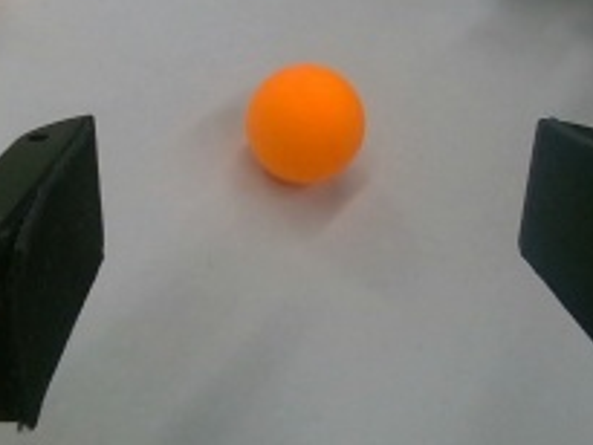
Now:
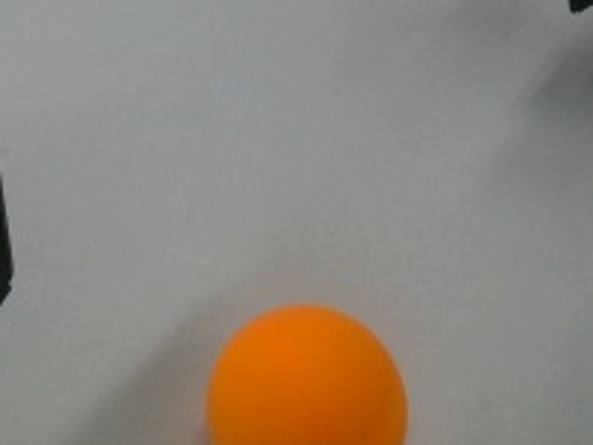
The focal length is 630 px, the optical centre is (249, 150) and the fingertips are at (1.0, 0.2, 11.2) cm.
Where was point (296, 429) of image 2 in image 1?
[302, 125]
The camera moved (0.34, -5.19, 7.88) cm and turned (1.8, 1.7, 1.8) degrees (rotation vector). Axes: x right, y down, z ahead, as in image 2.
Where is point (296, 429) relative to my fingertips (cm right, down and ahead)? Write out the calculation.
Match in image 1: (302, 125)
Lens distortion: small
Corrected for the turn = (302, 125) rotated by (-1.8, -1.7, -1.8) degrees = (283, 143)
Disparity in y = 143 - 429 = -286 px
Pixels from centre = 143 - 150 = -7 px
Depth = (focal length * move down - pixels from centre * move ahead) / disparity = (630 * (-5.19) - (-7) * 7.88) / (-286) = (-3269.7 - (-55.16)) / (-286) = -3214.54 / (-286) = 11.2 cm
Right of the camera = (x - centre x) * depth / focal length = (296 - 249) * 11.2 / 630 = 0.8 cm
Down from the camera = (y - centre y) * depth / focal length = (429 - 150) * 11.2 / 630 = 5.0 cm
From the fingertips = (right, down, depth) - fingertips = (0.8, 5.0, 11.2) - (1.0, 0.2, 11.2) = (-0.2, 4.8, 0.0) cm
Between the fingers? no
